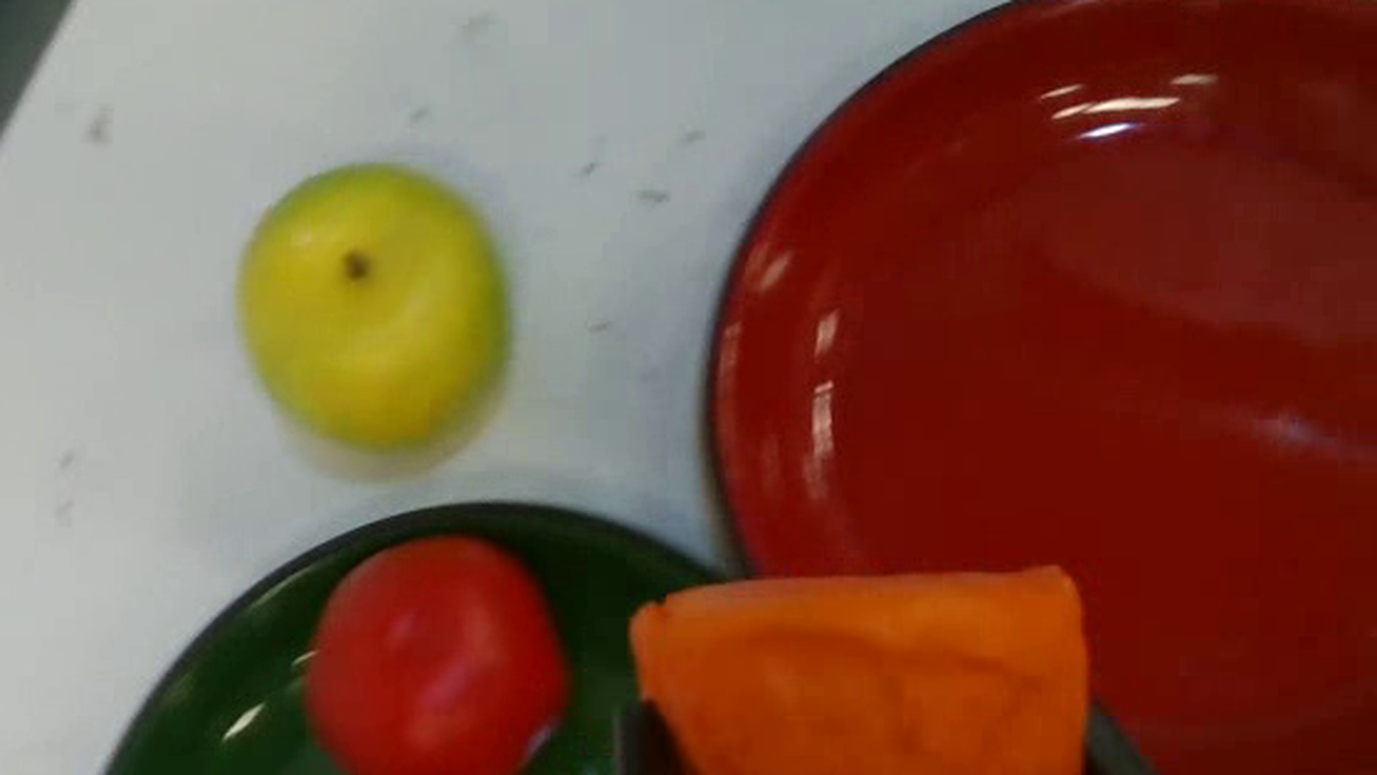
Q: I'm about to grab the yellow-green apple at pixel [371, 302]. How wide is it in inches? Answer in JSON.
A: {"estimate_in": 3.1}
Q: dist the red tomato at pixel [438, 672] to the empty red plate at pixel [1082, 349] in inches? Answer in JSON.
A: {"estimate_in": 8.2}
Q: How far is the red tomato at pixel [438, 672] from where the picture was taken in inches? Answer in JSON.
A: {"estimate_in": 15.1}
